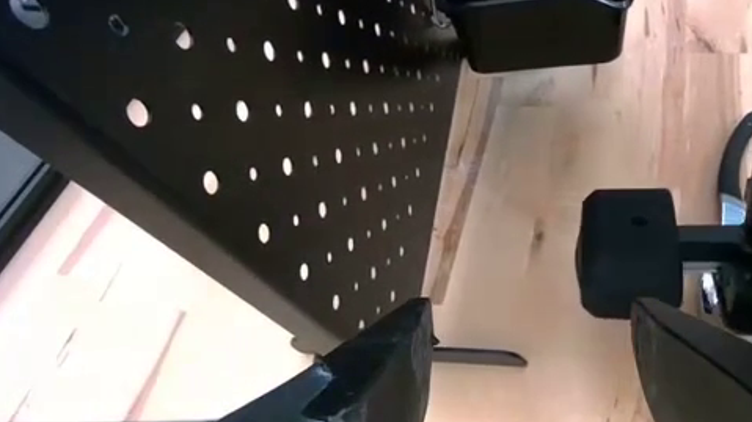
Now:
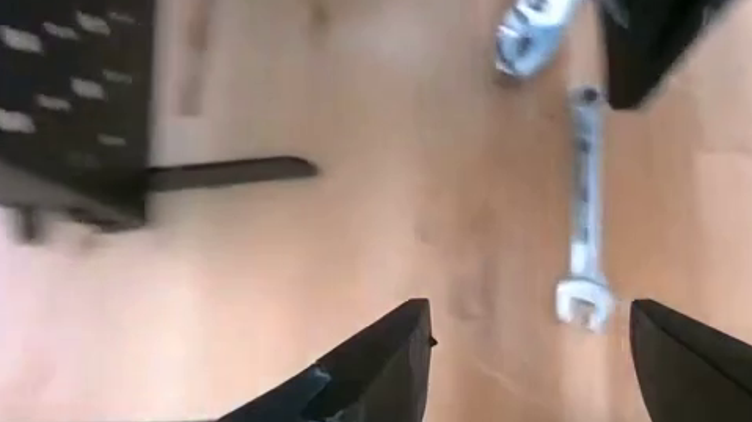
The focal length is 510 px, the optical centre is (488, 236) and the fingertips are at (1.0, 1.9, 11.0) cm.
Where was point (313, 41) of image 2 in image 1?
[533, 255]
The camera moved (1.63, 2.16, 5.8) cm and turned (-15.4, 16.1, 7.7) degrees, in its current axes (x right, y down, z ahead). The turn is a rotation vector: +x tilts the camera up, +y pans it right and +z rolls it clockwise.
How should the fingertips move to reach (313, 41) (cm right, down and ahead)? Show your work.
Same point in image 1: (533, 255)
Lens distortion: small
Corrected for the turn = (533, 255) rotated by (15.4, -16.1, -7.7) degrees = (380, 118)
Shift in y = 118 - 41 = 77 px
Pixels from centre = 118 - 236 = -118 px
Depth = (focal length * move down - pixels from centre * move ahead) / shift = (510 * 2.16 - (-118) * 5.8) / 77 = (1101.6 - (-684.4)) / 77 = 1786 / 77 = 23.2 cm
Right of the camera = (x - centre x) * depth / focal length = (313 - 488) * 23.2 / 510 = -8.0 cm
Down from the camera = (y - centre y) * depth / focal length = (41 - 236) * 23.2 / 510 = -8.9 cm
From the fingertips = (right, down, depth) - fingertips = (-8.0, -8.9, 23.2) - (1.0, 1.9, 11.0) = (-9.0, -10.8, 12.2) cm
Between the fingers? no
